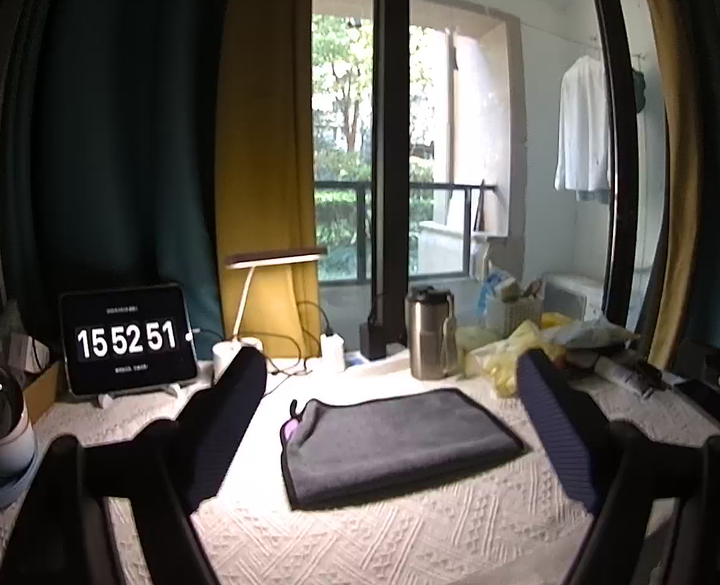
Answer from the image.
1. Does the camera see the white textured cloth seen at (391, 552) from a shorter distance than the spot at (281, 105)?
yes
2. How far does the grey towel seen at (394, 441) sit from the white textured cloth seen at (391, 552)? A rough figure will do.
18 centimeters
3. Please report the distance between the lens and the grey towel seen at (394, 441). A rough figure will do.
48 centimeters
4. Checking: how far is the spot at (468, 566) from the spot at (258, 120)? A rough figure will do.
66 centimeters
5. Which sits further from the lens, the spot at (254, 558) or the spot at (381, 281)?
the spot at (381, 281)
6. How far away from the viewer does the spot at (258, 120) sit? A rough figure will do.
56 centimeters
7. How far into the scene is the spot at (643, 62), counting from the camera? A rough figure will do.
145 centimeters
